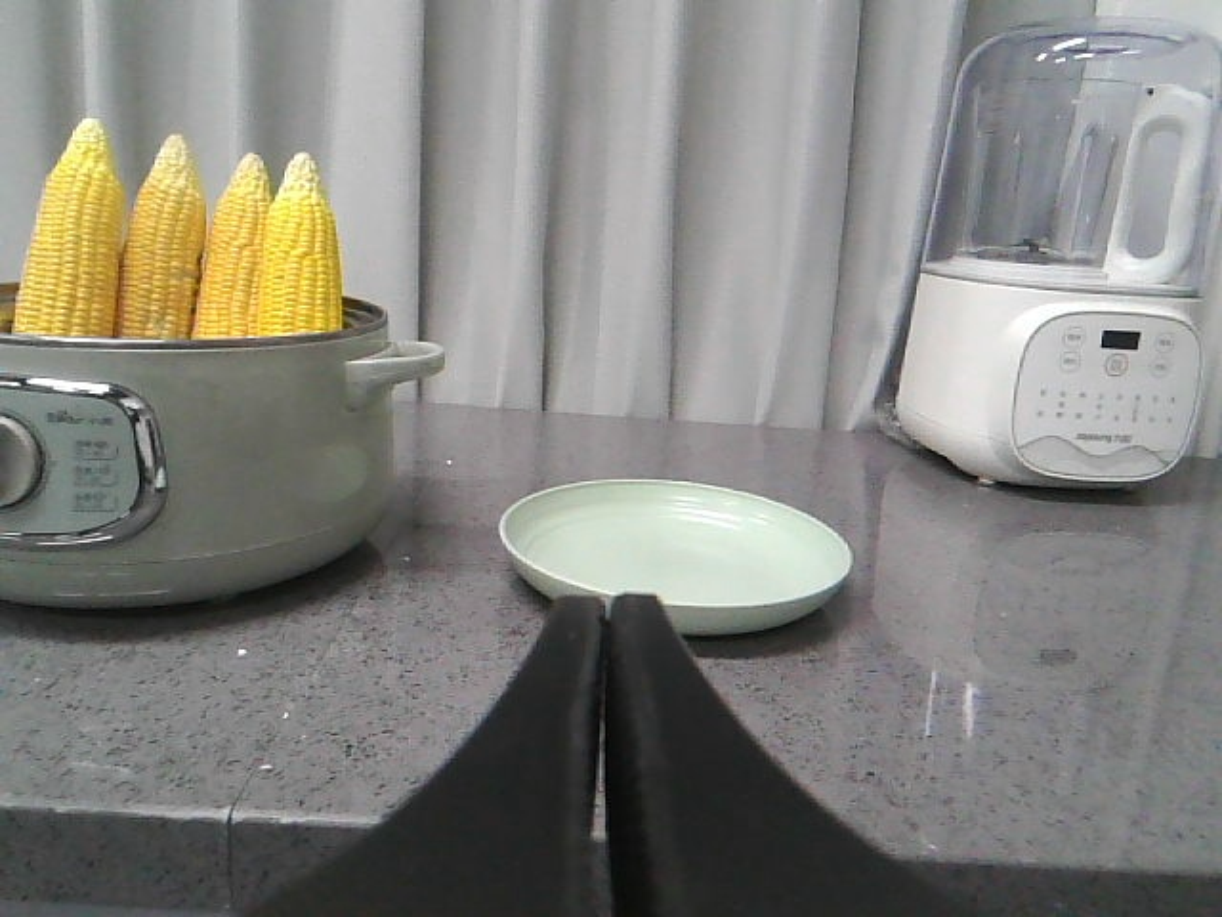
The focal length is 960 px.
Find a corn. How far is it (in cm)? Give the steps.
Location: (235, 239)
Opposite edges: (206, 242), (261, 251)
Span in pixels = √((261 − 206)² + (251 − 242)²) = 56 px
True span ≈ 3.3 cm
Distance from the camera = focal length × true span ÷ span in pixels = 960 × 3.3 ÷ 56 = 56.6 cm
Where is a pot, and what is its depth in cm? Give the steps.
Location: (176, 472)
Opposite edges: (211, 340), (231, 593)
Span in pixels = √((231 − 211)² + (593 − 340)²) = 254 px
True span ≈ 12.1 cm
Distance from the camera = focal length × true span ÷ span in pixels = 960 × 12.1 ÷ 254 = 45.7 cm
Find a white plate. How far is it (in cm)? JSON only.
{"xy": [736, 562], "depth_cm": 56.1}
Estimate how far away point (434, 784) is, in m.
0.077
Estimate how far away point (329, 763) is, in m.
0.358
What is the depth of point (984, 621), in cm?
52.4
